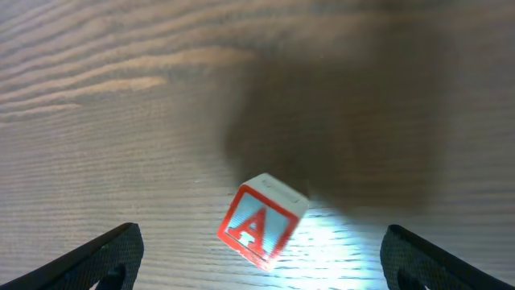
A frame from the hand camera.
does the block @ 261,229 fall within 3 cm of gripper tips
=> yes
